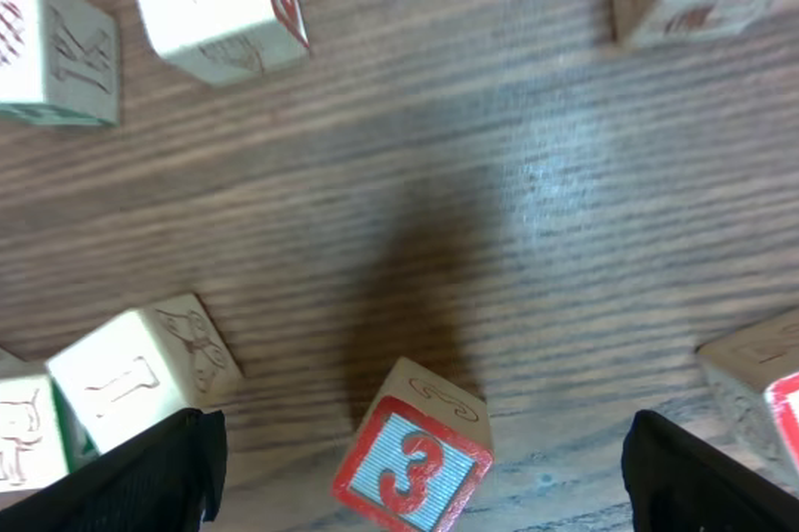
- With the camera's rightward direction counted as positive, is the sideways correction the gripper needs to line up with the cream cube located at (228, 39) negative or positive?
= negative
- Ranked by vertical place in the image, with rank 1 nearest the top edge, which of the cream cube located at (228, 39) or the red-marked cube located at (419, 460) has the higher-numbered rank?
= the red-marked cube
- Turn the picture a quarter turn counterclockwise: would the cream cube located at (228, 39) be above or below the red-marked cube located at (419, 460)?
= below
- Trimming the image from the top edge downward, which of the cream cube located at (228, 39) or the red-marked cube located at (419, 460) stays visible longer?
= the red-marked cube
